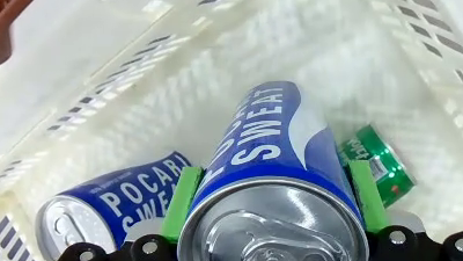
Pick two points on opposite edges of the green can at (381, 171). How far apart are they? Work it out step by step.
Actual span: about 4.7 cm
Edge pixels: (352, 138), (402, 195)
Span in the image = sqrt((402 - 352)^2 + (195 - 138)^2) = 76 px
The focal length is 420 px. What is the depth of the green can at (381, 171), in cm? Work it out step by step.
Distance = focal length * actual span / span in the image = 420 * 4.7 / 76 = 26.0 cm
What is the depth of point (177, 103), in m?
0.307
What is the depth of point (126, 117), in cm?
31.2
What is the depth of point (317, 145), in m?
0.136
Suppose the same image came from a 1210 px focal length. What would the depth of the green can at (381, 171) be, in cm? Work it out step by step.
Distance = focal length * actual span / span in the image = 1210 * 4.7 / 76 = 74.8 cm
